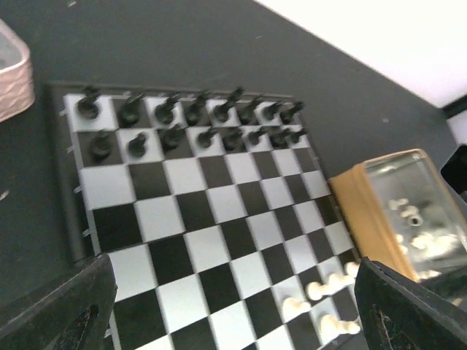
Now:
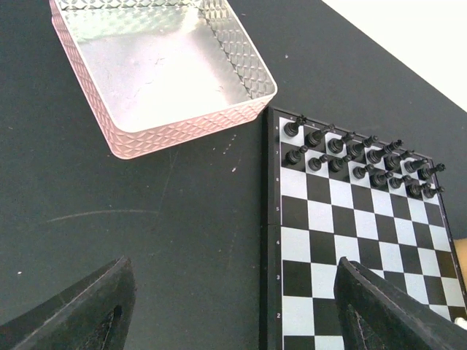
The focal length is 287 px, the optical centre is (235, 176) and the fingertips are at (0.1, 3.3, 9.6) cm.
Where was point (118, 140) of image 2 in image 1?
out of view
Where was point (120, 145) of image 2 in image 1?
out of view
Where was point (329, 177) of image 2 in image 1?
[163, 159]
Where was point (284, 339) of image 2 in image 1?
out of view
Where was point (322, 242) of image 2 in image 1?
[168, 251]
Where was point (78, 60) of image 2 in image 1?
out of view
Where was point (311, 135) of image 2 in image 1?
[123, 109]
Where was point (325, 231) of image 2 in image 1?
[170, 235]
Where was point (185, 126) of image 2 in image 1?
out of view
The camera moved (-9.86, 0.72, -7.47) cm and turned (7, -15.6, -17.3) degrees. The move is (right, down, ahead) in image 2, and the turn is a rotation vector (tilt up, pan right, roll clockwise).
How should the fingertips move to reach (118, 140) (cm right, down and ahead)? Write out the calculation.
Match in image 1: out of view, so can't triangulate
Estimated depth ≈ 23.2 cm
Right of the camera = (x − centre x) × depth / focal length = (118 − 235) × 23.2 / 287 = -9.5 cm
Down from the camera = (y − centre y) × depth / focal length = (140 − 176) × 23.2 / 287 = -2.9 cm
Offset = (right, down, depth) − fingertips = (-9.5, -2.9, 23.2) − (0.1, 3.3, 9.6) = (-9.6, -6.2, 13.6) cm
If I closed now, would that point be between the fingertips? no
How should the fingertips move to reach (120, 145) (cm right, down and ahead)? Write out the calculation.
Match in image 1: out of view, so can't triangulate
Estimated depth ≈ 23.9 cm
Right of the camera = (x − centre x) × depth / focal length = (120 − 235) × 23.9 / 287 = -9.6 cm
Down from the camera = (y − centre y) × depth / focal length = (145 − 176) × 23.9 / 287 = -2.6 cm
Offset = (right, down, depth) − fingertips = (-9.6, -2.6, 23.9) − (0.1, 3.3, 9.6) = (-9.7, -5.9, 14.3) cm
If I closed now, would that point be between the fingertips? no
